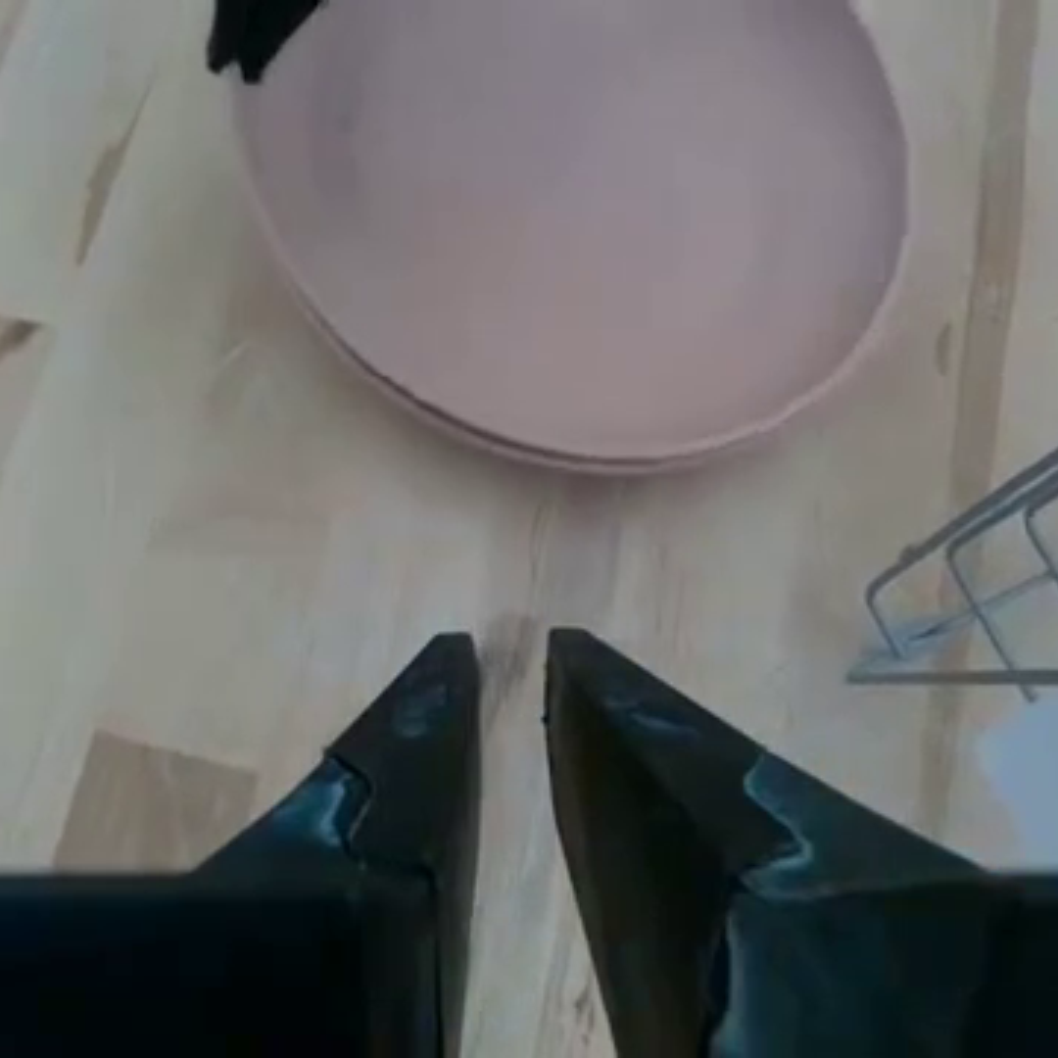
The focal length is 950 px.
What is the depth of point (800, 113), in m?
0.292
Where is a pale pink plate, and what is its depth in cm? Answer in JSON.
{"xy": [580, 180], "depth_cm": 29.4}
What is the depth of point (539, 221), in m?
0.291
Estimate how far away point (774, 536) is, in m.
0.278
